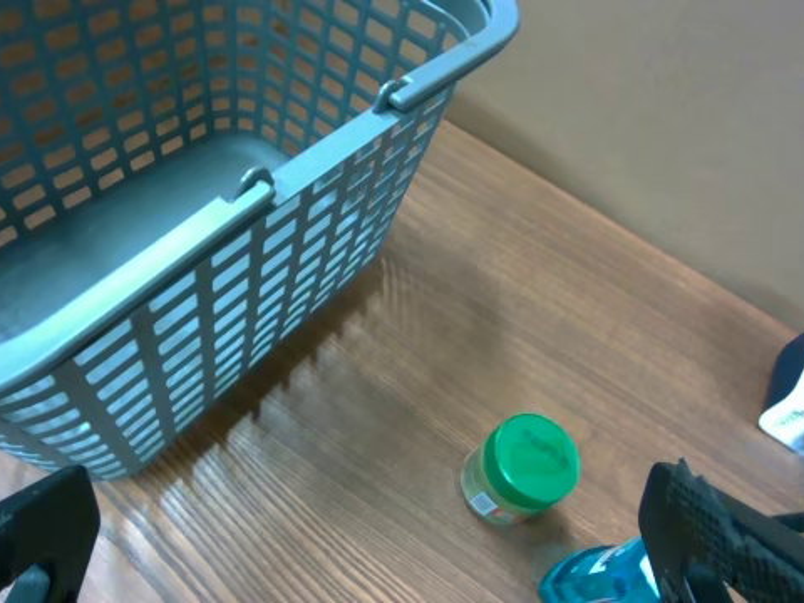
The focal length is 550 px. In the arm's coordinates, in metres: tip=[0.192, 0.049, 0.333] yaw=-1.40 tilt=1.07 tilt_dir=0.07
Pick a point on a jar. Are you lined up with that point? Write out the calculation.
Jar: pixel (521, 471)
Going straight down, the gripper lands: below the image
Gap right in the image ≈ 0.157 m
Gap up in the image ≈ 0.095 m
Image right, in the arm's axes = (cos(yaw), sin(yaw)) = (cos(-1.40), sin(-1.40)) = (0.170, -0.985)
Image up, in the arm's axes = (-sin(yaw), cos(yaw)) = (0.985, 0.170)
Move = gap right * image right + gap up * image up = 0.157 * (0.170, -0.985) + 0.095 * (0.985, 0.170) = (0.120, -0.138) m
New position = tip + move = (0.192, 0.049) + (0.120, -0.138) = (0.312, -0.089) m
Distance to move = sqrt(0.120^2 + (-0.138)^2) = 0.183 m
Lined up (within 0.02 m)? 0.183 >= 0.02, so no
